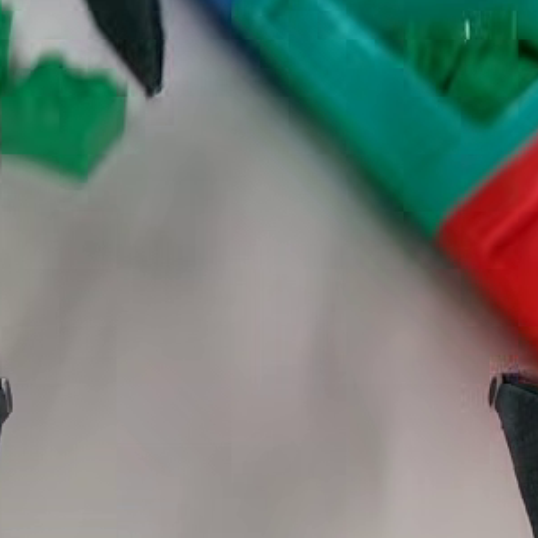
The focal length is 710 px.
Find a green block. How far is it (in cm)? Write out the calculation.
Position in the image: (61, 117)
Edge pixels: (2, 96), (119, 136)
Span in the image = √((119 − 2)² + (136 − 96)²) = 124 px
Actual span ≈ 3.8 cm
Depth = focal length × actual span / span in the image = 710 × 3.8 / 124 = 21.8 cm
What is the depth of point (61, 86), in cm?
21.8
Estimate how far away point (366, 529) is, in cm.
16.3
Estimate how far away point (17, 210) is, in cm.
21.0
